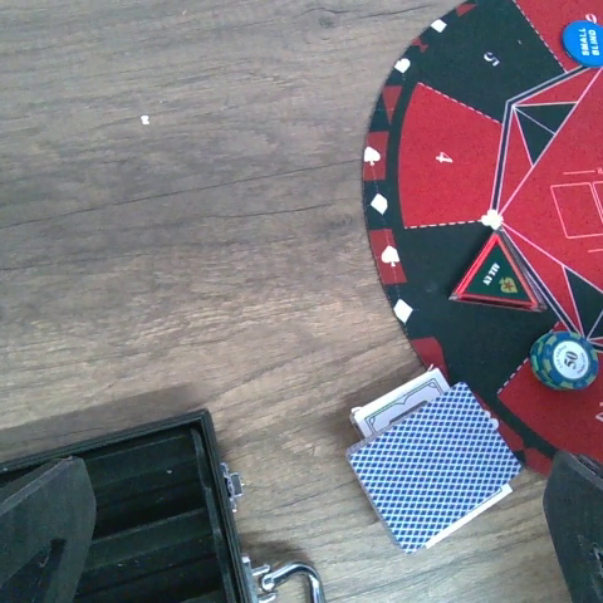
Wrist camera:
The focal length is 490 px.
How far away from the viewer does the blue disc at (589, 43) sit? 43.5 centimetres
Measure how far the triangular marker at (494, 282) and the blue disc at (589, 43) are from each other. 25.9 centimetres
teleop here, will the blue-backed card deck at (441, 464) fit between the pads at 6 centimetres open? No
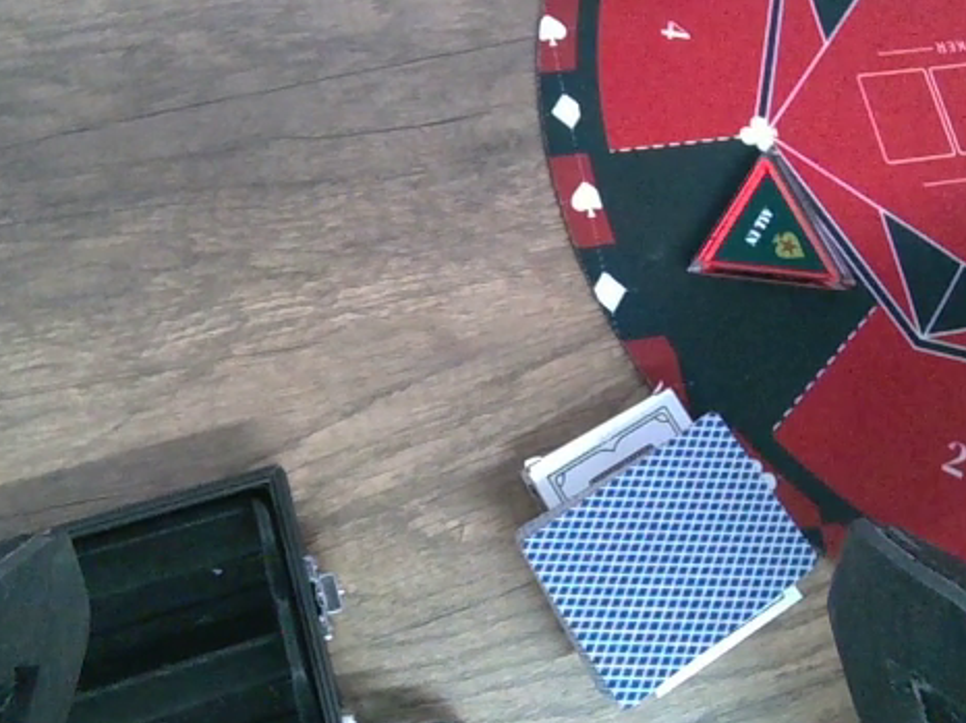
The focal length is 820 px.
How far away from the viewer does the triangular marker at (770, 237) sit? 34.7 centimetres
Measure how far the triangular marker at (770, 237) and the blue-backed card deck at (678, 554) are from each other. 14.5 centimetres
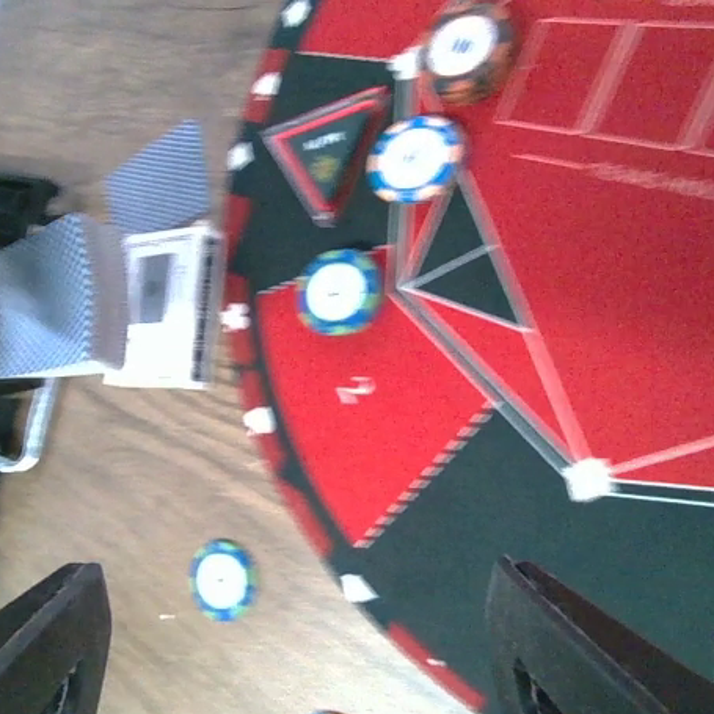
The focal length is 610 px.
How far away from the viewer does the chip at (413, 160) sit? 27.1 centimetres
